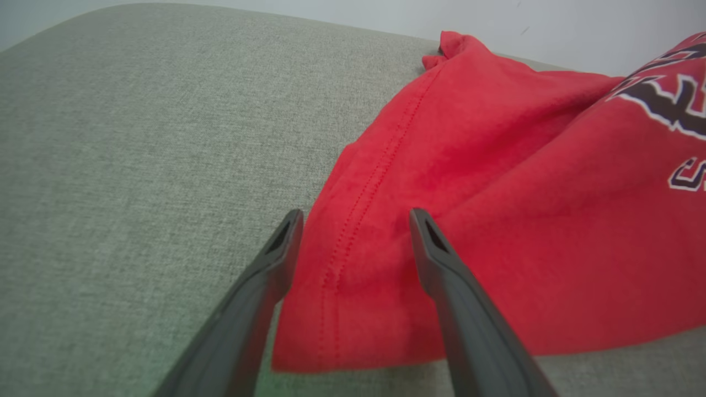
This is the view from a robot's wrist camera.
- measured depth of point (586,222): 0.12 meters
- the jersey located at (496,221) camera distance: 0.12 meters
- point (517,155) depth: 0.15 meters
